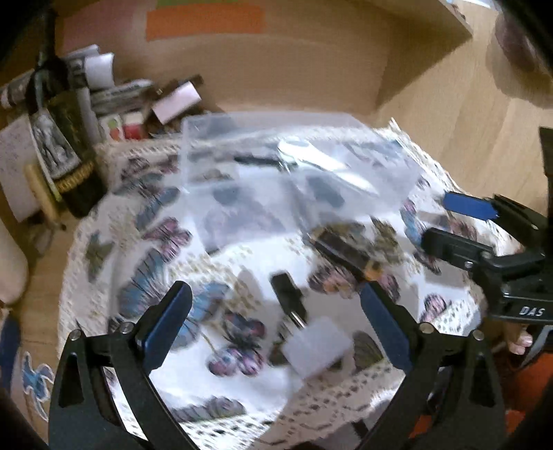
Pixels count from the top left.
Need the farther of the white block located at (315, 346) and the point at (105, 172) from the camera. It's the point at (105, 172).
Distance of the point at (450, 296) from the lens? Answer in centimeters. I'd say 16.8 cm.
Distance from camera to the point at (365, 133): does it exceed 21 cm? Yes.
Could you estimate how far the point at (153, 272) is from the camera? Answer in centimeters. Approximately 15.9 cm.
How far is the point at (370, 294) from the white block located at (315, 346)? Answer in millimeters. Just about 46 mm.
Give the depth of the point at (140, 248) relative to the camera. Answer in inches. Maybe 6.8 in.
